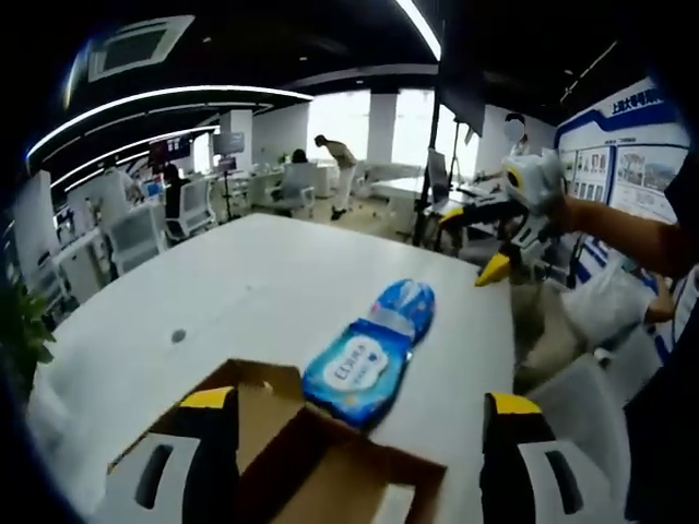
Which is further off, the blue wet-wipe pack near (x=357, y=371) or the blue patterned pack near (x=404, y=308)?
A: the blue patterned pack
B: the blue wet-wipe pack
A
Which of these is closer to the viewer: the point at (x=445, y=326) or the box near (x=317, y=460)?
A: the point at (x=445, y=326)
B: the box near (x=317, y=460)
B
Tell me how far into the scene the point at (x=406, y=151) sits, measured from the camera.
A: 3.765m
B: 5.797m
A
